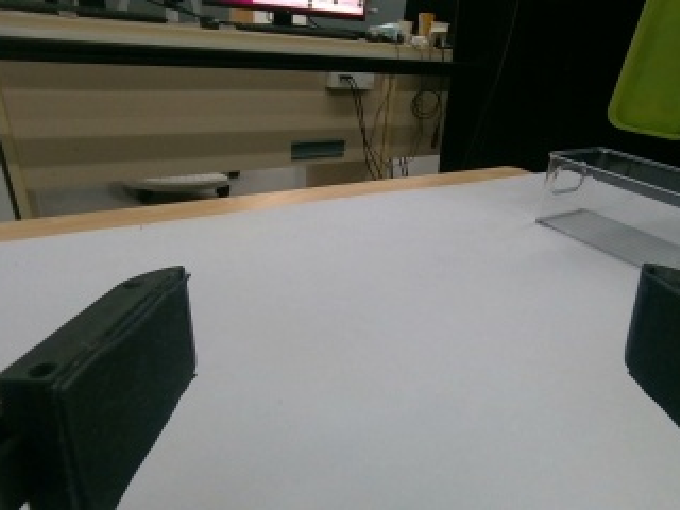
Out of the point at (627, 77) and the point at (364, 88), which one is the farther away? Answer in JSON.
=> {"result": "point at (364, 88)"}
Out of the point at (194, 154) and the point at (258, 264), which one is the farther away? Answer in JSON.
=> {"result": "point at (194, 154)"}
Out of the point at (66, 168) and the point at (338, 128), which one is the farther away? Answer in JSON.
=> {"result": "point at (338, 128)"}
Depth of the point at (134, 83) from the viewer (m)? Roughly is fine. Answer in JSON.
=> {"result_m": 1.3}
Please determine how far apart the point at (66, 168) and the point at (364, 88) are. In m, please. Roughly is fine. Answer in JSON.
=> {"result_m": 0.9}
